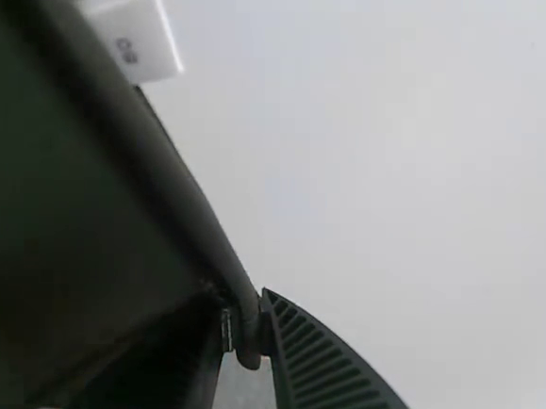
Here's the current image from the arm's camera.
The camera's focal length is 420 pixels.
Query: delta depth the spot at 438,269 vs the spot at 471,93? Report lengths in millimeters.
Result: 53 mm
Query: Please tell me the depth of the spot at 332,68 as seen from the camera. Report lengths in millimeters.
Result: 278 mm
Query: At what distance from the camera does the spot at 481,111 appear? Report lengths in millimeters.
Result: 270 mm
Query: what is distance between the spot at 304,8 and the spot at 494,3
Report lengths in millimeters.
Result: 110 mm
